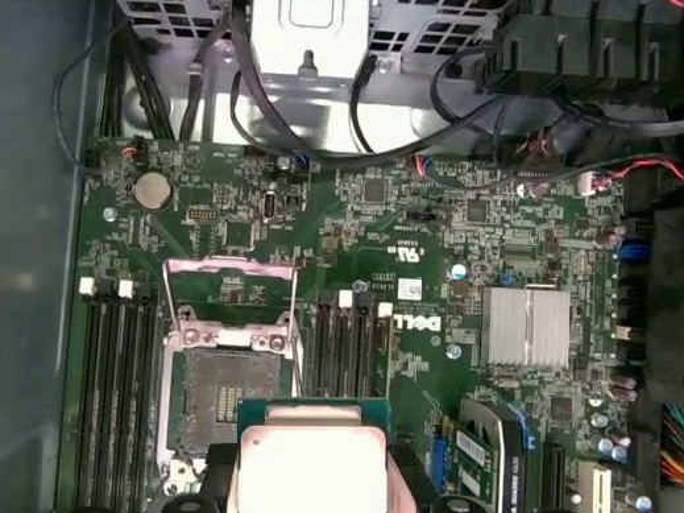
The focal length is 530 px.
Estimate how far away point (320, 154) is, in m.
0.273
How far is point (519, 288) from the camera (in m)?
0.284
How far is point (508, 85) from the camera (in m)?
0.239
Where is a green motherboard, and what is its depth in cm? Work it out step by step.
Location: (414, 276)
Edge pixels: (72, 326), (613, 350)
Size in the image = sqrt((613 - 72)^2 + (350 - 326)^2) = 542 px
Actual size: about 29.9 cm
Distance = focal length * actual size / size in the image = 530 * 29.9 / 542 = 29.2 cm
